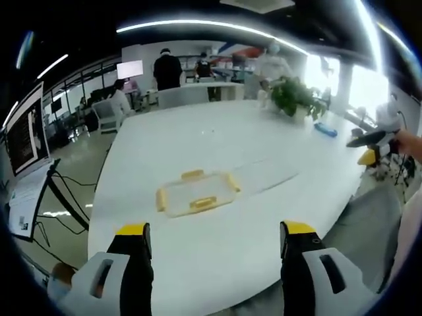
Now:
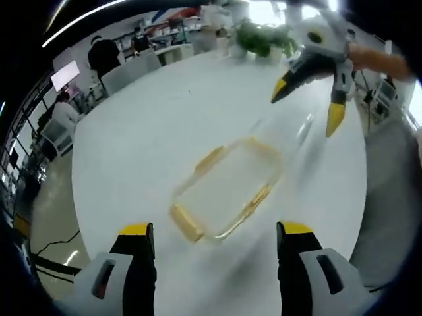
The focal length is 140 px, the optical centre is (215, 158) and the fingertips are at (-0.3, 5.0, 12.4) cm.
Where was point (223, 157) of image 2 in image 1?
[203, 178]
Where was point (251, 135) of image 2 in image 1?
[229, 172]
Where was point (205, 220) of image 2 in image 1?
[170, 205]
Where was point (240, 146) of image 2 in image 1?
[218, 175]
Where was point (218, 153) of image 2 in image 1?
[200, 174]
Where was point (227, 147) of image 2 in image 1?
[210, 172]
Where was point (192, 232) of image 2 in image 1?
[160, 206]
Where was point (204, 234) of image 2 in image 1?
[165, 210]
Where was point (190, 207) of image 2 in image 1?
[168, 195]
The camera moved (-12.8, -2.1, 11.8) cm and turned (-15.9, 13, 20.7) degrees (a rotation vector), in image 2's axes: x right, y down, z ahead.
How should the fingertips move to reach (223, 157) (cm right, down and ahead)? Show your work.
Same point in image 1: (203, 178)
Lens distortion: small
Without the rotation = (203, 178) rotated by (15.9, -13, -20.7) degrees = (172, 149)
Shift in x = 172 - 223 = -51 px
Pixels from centre = 172 - 215 = -43 px
Depth = (focal length * move right - pixels from centre * move ahead) / shift = (140 * (-12.8) - (-43) * 11.8) / (-51) = (-1792 - (-507.4)) / (-51) = -1284.6 / (-51) = 25.2 cm
Right of the camera = (x - centre x) * depth / focal length = (223 - 215) * 25.2 / 140 = 1.4 cm
Down from the camera = (y - centre y) * depth / focal length = (157 - 158) * 25.2 / 140 = -0.2 cm
From the fingertips = (right, down, depth) - fingertips = (1.4, -0.2, 25.2) - (-0.3, 5.0, 12.4) = (1.7, -5.2, 12.8) cm
Between the fingers? no
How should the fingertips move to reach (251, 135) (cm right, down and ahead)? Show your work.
Same point in image 1: (229, 172)
Lens distortion: small
Without the rotation = (229, 172) rotated by (15.9, -13, -20.7) degrees = (195, 133)
Shift in x = 195 - 251 = -56 px
Pixels from centre = 195 - 215 = -20 px
Depth = (focal length * move right - pixels from centre * move ahead) / shift = (140 * (-12.8) - (-20) * 11.8) / (-56) = (-1792 - (-236)) / (-56) = -1556 / (-56) = 27.8 cm
Right of the camera ~ 7.4 cm
Down from the camera ~ -4.5 cm
From the fingertips = (right, down, depth) - fingertips = (7.4, -4.5, 27.8) - (-0.3, 5.0, 12.4) = (7.7, -9.5, 15.4) cm
Between the fingers? no
